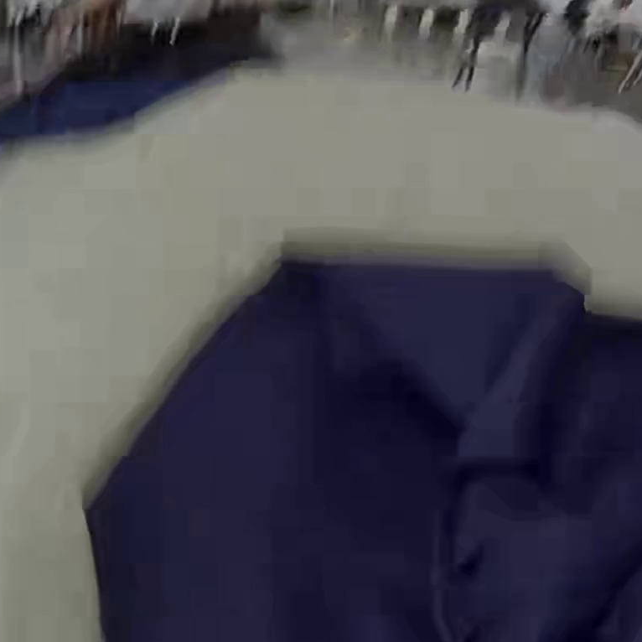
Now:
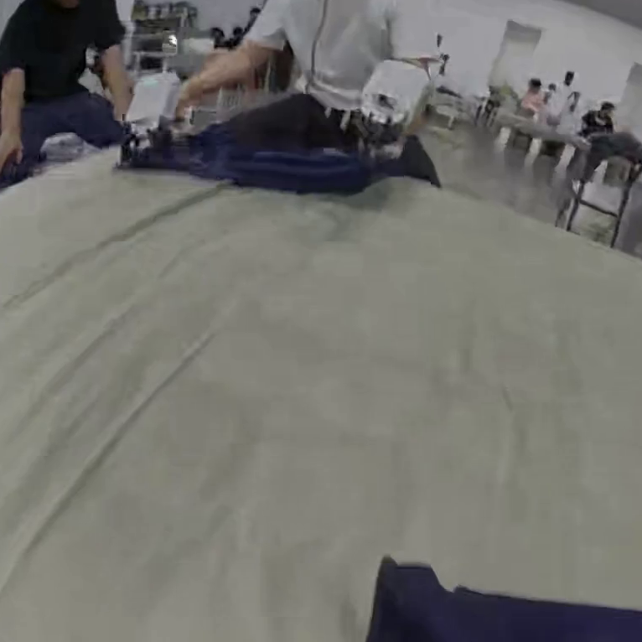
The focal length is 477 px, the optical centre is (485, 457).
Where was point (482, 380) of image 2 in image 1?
[286, 261]
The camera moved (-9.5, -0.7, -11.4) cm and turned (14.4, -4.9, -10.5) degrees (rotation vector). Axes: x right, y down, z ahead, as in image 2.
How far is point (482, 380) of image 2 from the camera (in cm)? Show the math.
Same point in image 1: (286, 261)
Lens distortion: too large to triangulate
Depth by eye ≈ 47.2 cm
